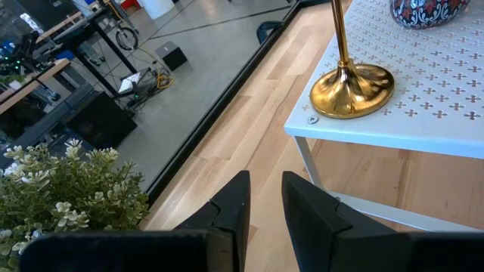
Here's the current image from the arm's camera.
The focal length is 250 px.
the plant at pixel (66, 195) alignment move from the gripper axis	left by 19.4 cm, then down by 8.5 cm
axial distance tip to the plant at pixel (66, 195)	11.8 cm
